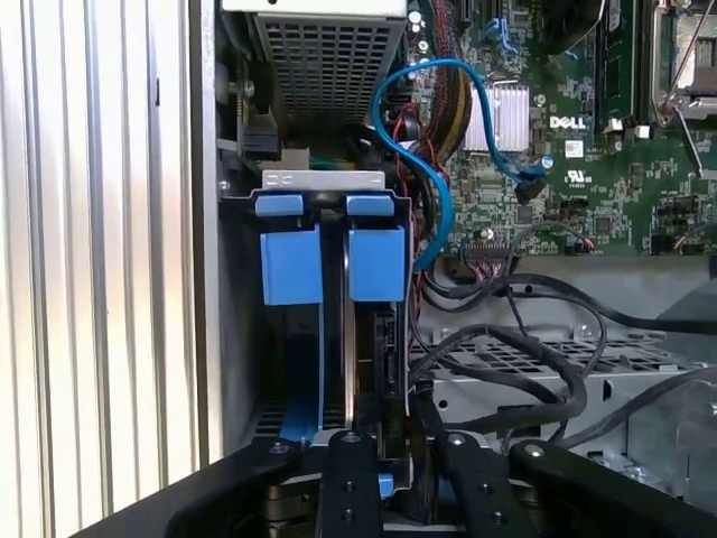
<question>distance camera the motherboard @ x=627, y=168</question>
<answer>12.3 inches</answer>
<question>what is distance of the spot at pixel x=226, y=238 to the camera</question>
<answer>6.3 inches</answer>
<question>Find which of the spot at pixel x=412, y=123 and the spot at pixel x=575, y=240 lies farther from the camera.</question>
<answer>The spot at pixel x=575, y=240</answer>
<question>Nearer to camera: the spot at pixel x=524, y=358, or the spot at pixel x=216, y=414?</question>
<answer>The spot at pixel x=216, y=414</answer>
<question>Calculate the distance from the spot at pixel x=216, y=414 to the motherboard @ x=627, y=168.</question>
<answer>12.4 inches</answer>
